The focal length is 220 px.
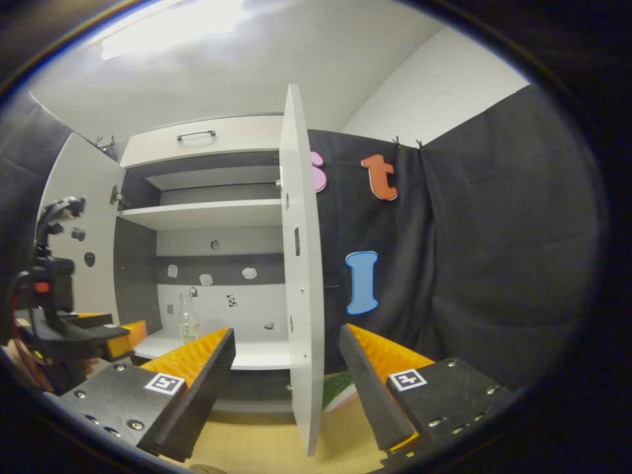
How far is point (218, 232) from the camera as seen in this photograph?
697 mm

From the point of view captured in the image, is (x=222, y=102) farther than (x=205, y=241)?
Yes

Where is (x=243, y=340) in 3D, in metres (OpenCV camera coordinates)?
(-0.249, 0.423, 0.642)

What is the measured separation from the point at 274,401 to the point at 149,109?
2647 mm

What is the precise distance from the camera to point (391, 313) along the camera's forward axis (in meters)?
0.918

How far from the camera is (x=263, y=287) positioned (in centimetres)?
71.9

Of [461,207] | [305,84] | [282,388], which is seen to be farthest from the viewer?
[305,84]

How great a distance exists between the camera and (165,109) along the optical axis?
4.339 feet

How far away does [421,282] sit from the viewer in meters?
0.965

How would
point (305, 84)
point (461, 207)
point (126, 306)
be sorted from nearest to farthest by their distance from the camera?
point (126, 306)
point (461, 207)
point (305, 84)

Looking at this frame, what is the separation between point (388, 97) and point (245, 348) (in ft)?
7.187

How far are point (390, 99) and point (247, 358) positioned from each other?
7.029ft

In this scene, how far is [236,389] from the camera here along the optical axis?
20.35 inches

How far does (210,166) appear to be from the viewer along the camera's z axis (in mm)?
537

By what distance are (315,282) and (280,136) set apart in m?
0.478

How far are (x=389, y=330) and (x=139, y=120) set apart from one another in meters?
2.932

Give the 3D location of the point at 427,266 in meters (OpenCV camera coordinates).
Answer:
(0.582, 0.164, 0.975)

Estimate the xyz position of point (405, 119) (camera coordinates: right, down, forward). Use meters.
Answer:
(0.716, -0.999, 1.273)

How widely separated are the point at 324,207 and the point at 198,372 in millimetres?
852

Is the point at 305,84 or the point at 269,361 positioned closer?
the point at 269,361

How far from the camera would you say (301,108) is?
24.9cm

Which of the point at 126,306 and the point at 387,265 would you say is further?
the point at 387,265

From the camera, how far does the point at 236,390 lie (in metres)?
0.508
